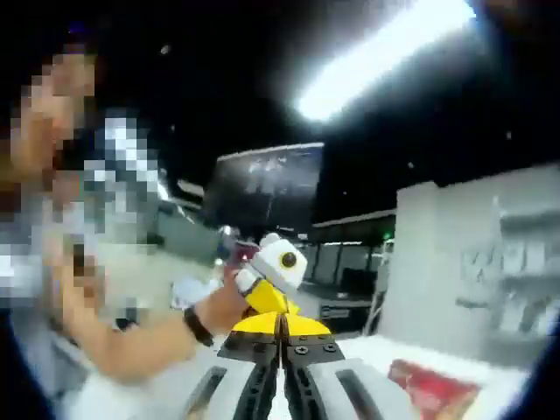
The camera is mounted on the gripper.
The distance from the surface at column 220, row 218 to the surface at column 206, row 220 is 0.3 ft.
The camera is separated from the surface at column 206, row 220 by 2.6 ft.
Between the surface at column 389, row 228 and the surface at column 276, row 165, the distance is 10.7 ft.
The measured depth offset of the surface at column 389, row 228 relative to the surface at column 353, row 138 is 4.2 ft.
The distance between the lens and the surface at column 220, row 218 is 2.5 ft.
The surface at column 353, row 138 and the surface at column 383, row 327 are 8.1 ft apart.
